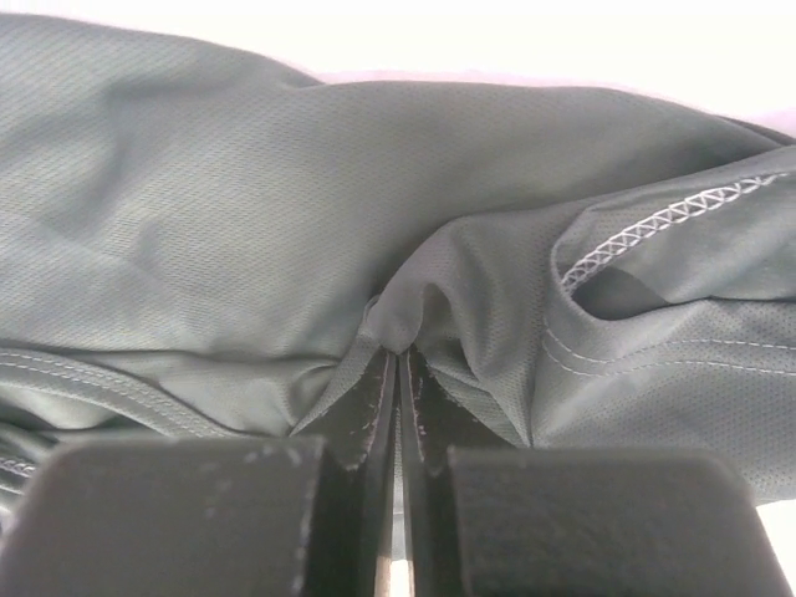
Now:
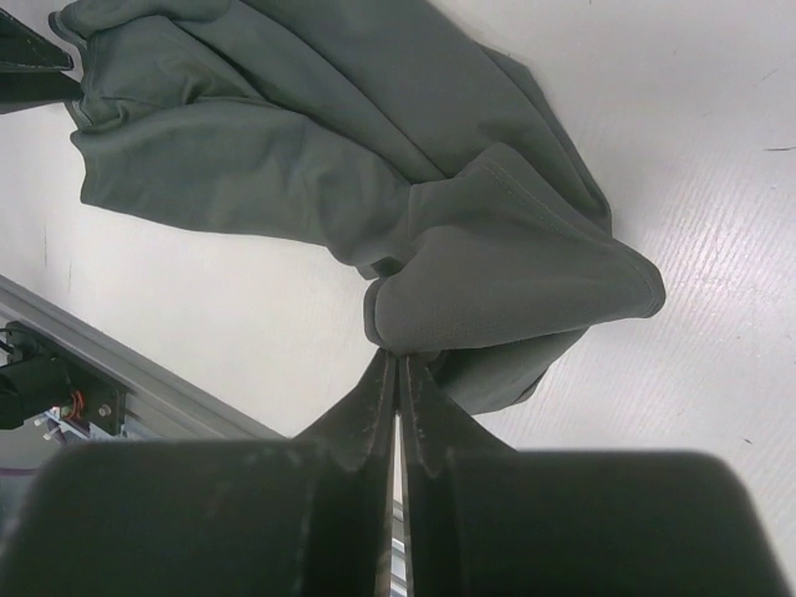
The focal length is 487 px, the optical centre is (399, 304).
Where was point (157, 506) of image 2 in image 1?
on the gripper
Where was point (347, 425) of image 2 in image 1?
on the gripper
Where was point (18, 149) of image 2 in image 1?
out of view
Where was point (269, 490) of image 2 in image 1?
on the gripper
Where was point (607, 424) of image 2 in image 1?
out of view
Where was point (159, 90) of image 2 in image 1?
out of view
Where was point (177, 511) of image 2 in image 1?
on the gripper
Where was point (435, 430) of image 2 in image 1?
on the gripper
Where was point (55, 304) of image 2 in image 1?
out of view
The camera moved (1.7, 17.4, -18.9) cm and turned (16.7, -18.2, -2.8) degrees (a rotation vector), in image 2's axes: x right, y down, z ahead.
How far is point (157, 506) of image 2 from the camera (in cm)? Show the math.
In image 1: it moves with the camera, so can't triangulate
Depth by eye ≈ 3.2 cm
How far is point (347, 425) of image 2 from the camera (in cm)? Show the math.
In image 1: it moves with the camera, so can't triangulate
Depth by eye ≈ 8.7 cm
